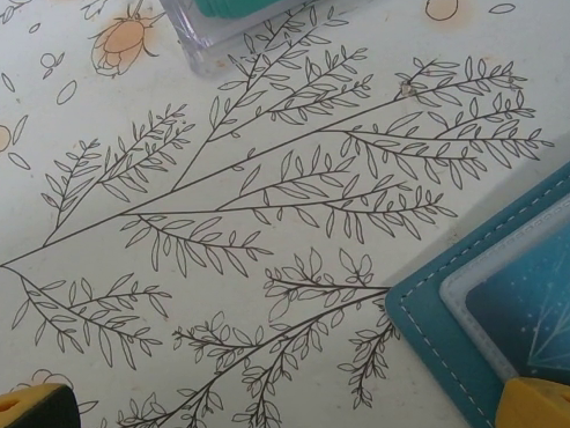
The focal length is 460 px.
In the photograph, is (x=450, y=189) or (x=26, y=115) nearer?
(x=450, y=189)

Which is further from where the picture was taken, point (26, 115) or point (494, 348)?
point (26, 115)

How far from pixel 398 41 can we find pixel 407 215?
47 millimetres

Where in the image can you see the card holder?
[428, 304]

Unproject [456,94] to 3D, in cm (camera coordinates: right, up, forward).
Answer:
(4.3, 3.0, 11.5)

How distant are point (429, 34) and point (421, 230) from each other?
0.171 ft

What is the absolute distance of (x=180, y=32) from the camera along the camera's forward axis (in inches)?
5.02

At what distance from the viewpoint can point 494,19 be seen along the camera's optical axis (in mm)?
118

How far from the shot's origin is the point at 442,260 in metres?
0.105

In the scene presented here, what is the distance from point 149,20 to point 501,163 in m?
0.106

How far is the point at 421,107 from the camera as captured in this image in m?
0.116

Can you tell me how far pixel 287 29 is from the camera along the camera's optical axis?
12.7 cm

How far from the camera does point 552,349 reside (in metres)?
0.093

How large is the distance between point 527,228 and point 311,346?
56 mm

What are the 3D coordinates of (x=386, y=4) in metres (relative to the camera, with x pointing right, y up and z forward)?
(0.027, 0.056, 0.124)

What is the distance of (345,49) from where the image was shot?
12.3 centimetres

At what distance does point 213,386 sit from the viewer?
0.108 meters
